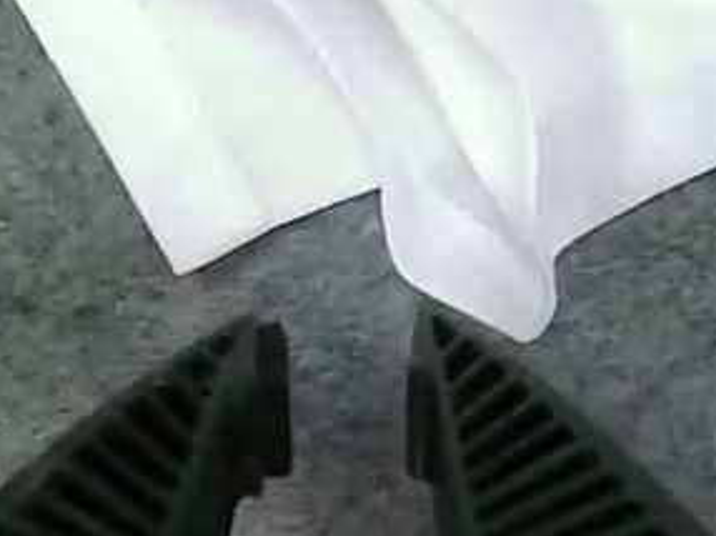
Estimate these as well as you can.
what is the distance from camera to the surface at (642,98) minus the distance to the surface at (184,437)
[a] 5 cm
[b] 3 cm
a
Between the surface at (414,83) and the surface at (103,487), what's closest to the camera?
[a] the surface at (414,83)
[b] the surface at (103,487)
b
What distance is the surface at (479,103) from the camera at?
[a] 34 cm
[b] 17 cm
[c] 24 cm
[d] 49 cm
b
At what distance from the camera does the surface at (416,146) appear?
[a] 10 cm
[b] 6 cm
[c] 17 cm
c
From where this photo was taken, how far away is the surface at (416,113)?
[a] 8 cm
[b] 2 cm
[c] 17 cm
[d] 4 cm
c
